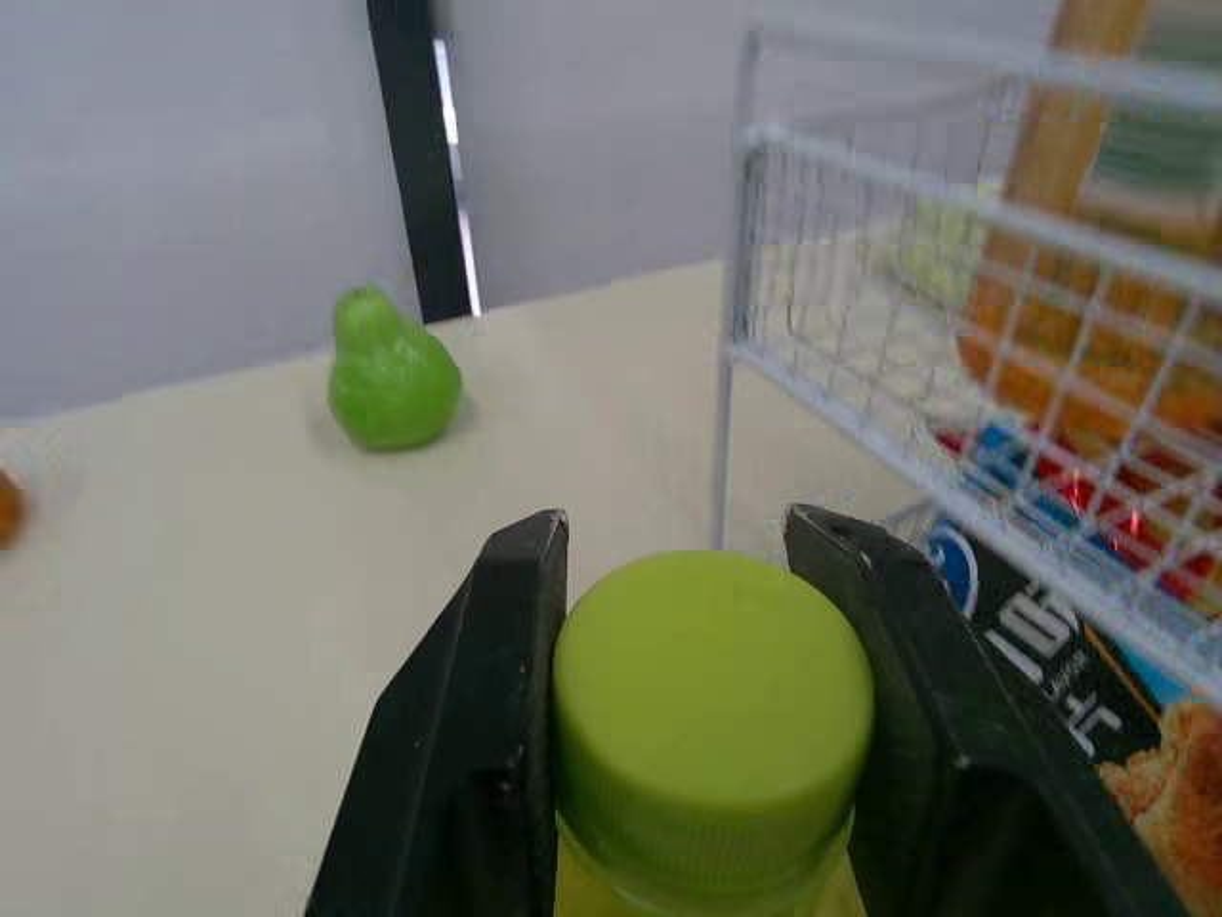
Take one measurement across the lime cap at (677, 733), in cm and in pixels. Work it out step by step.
Actual span: about 2.8 cm
Opposite edges: (558, 733), (871, 733)
Span in the image = 871 - 558 = 313 px
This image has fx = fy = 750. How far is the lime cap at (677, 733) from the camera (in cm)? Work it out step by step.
Distance from the camera = focal length * actual span / span in the image = 750 * 2.8 / 313 = 6.7 cm
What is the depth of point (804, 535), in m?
0.09
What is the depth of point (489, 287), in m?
0.70
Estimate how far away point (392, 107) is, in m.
0.57
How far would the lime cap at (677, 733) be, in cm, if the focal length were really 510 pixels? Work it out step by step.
Distance from the camera = focal length * actual span / span in the image = 510 * 2.8 / 313 = 4.6 cm
